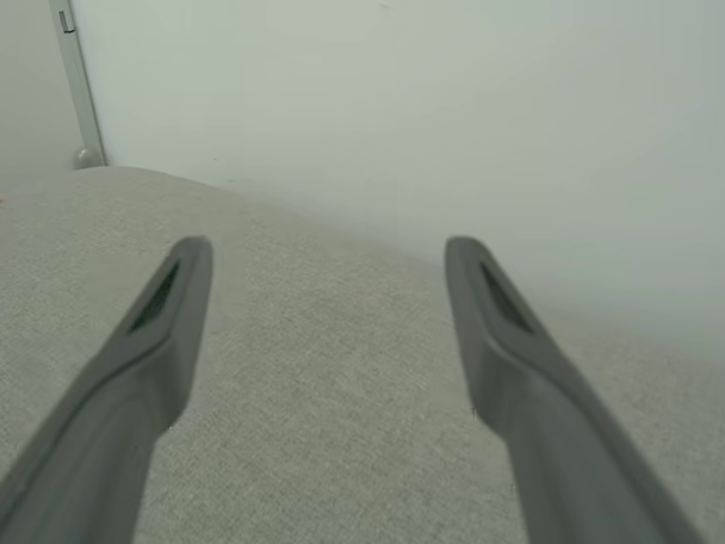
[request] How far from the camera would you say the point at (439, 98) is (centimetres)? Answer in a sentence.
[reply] The distance from the camera to the point at (439, 98) is 56.9 centimetres.
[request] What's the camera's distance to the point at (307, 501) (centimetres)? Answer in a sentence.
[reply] From the lens, the point at (307, 501) is about 27.0 centimetres away.
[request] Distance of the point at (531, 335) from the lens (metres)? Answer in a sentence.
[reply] Seen from the camera, the point at (531, 335) lies at a depth of 0.086 metres.
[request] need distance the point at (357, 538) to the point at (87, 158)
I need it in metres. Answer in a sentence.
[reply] The vector from the point at (357, 538) to the point at (87, 158) has a length of 0.883 metres.
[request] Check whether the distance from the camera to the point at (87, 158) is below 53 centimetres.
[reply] No
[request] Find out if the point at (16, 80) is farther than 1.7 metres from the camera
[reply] No
